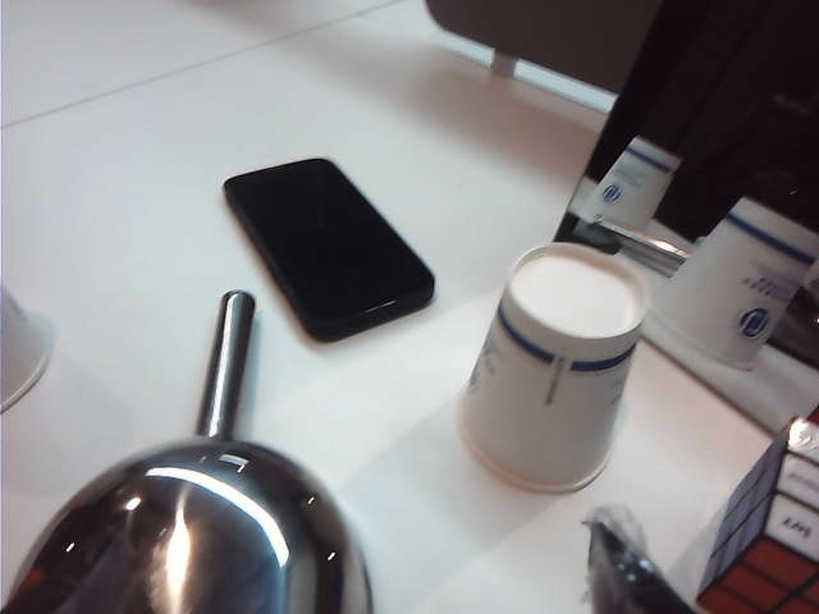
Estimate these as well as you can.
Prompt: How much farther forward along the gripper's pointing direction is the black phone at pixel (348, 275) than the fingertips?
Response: 9.0 in

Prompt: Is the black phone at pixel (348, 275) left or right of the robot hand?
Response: Left

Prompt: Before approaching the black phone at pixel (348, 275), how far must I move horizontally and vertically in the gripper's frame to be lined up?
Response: Left: 1.4 in, down: 3.0 in

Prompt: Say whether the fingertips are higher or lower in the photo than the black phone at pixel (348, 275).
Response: Lower

